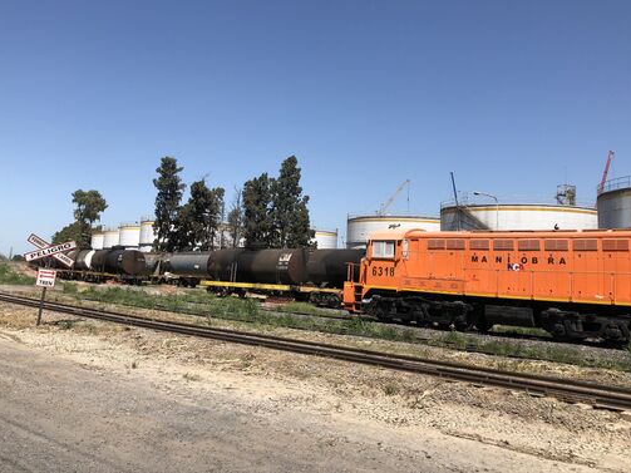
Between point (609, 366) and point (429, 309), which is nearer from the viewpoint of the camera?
point (609, 366)

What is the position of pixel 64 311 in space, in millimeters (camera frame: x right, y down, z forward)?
(-10566, 3175, 22484)

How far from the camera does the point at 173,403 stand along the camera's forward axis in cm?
843

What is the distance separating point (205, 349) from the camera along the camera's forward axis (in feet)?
46.3

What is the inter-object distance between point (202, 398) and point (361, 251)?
19.6 m

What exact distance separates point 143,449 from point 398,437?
3213mm

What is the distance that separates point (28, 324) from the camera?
1886cm

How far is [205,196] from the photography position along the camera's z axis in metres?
66.4

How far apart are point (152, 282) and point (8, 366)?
39.3m

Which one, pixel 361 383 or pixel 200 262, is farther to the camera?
pixel 200 262

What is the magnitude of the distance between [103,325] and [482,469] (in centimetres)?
1624

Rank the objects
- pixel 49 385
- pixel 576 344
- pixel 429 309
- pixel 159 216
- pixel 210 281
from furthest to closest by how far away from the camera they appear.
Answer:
pixel 159 216
pixel 210 281
pixel 429 309
pixel 576 344
pixel 49 385

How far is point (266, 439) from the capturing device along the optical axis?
672 cm

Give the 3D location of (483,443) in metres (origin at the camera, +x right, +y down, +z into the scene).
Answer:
(2.21, 2.72, 6.85)

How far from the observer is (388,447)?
6.55 m

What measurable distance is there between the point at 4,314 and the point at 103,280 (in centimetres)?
3093

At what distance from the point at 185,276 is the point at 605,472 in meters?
40.4

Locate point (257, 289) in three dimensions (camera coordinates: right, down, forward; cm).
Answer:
(-360, 330, 3303)

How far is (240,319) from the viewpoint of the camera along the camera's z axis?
72.2ft

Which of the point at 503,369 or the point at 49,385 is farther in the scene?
the point at 503,369

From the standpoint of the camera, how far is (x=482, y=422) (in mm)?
7923

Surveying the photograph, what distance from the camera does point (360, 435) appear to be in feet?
22.9

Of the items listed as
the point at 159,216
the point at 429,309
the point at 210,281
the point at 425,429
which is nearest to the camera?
the point at 425,429
